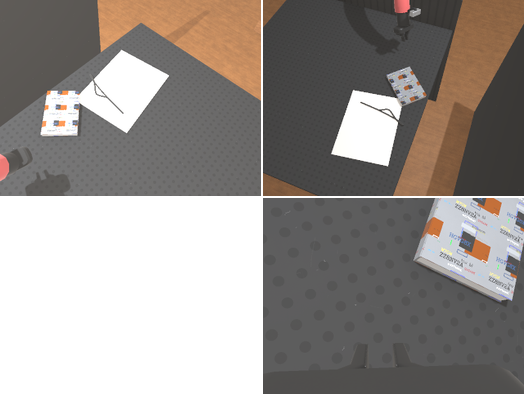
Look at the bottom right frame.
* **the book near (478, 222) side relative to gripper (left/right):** Right
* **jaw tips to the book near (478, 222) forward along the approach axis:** 15.2 cm
